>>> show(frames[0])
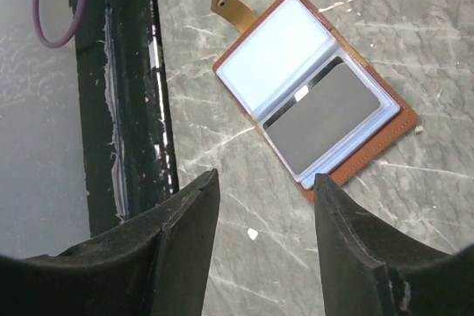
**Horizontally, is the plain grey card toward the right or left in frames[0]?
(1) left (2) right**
(2) right

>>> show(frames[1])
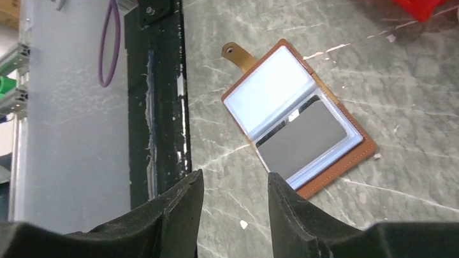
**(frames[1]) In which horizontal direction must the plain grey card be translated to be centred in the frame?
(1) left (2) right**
(1) left

